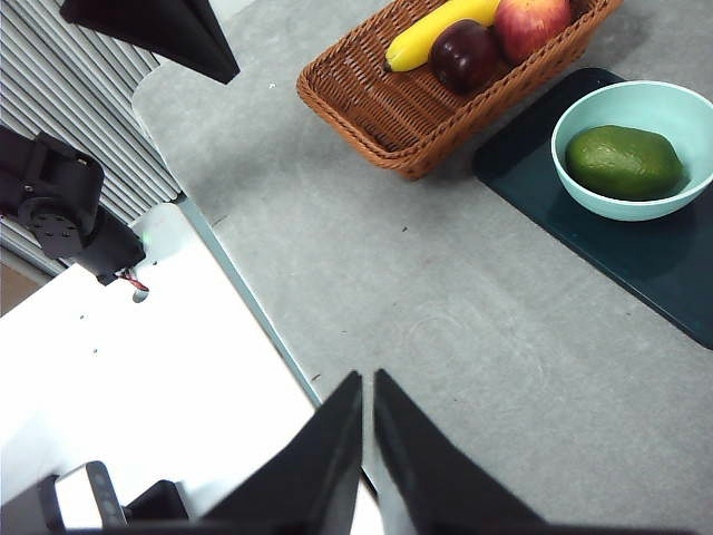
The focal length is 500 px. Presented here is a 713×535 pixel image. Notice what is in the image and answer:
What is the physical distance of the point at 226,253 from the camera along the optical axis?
0.52 metres

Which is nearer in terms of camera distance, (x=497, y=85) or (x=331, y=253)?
(x=497, y=85)

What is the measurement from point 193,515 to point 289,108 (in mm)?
437

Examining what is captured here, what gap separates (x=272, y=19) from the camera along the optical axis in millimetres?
706

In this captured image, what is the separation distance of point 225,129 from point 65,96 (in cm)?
96.9

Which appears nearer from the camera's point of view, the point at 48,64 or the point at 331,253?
the point at 331,253

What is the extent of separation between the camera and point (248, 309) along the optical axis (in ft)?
1.57

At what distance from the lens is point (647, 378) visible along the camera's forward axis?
34.9 centimetres

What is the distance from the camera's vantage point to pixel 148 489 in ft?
1.28

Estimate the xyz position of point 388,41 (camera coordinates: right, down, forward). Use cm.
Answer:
(2.5, -24.6, 55.3)

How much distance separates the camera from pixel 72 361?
0.50 metres

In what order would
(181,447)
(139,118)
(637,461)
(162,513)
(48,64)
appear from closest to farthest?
1. (637,461)
2. (162,513)
3. (181,447)
4. (139,118)
5. (48,64)

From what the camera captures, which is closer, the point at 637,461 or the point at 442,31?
the point at 637,461

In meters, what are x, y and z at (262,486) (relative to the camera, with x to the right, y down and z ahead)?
(-0.015, 0.032, 0.074)

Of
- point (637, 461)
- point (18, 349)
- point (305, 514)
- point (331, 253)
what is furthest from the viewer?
point (18, 349)

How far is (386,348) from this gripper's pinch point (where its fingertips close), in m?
0.29

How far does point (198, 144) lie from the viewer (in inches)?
24.32

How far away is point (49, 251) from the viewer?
46.1 centimetres

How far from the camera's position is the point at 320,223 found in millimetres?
501

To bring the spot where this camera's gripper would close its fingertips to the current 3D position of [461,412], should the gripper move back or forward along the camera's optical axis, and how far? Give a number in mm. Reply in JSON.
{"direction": "forward", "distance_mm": 250}

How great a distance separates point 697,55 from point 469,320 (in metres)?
0.34

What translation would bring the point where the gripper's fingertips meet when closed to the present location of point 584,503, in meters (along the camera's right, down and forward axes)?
(0.140, 0.123, 0.201)

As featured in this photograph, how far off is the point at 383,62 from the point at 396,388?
50.9 centimetres

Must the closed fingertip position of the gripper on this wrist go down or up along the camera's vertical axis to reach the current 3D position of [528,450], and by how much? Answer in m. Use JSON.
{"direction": "down", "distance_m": 0.098}

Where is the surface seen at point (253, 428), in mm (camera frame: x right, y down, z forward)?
(-92, 134, 415)

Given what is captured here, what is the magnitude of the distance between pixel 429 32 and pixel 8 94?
119.8cm

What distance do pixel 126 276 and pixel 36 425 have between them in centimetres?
16.2
